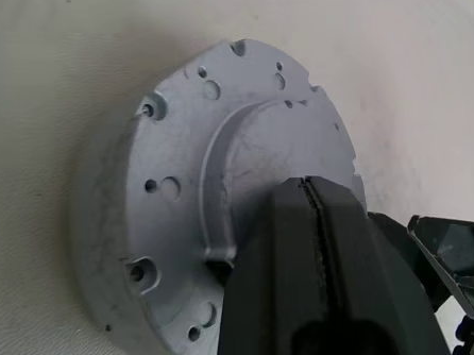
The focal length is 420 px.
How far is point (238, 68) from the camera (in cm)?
11.4
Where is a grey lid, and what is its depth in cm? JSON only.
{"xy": [189, 216], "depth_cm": 9.2}
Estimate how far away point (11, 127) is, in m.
0.099
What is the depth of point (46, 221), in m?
0.101
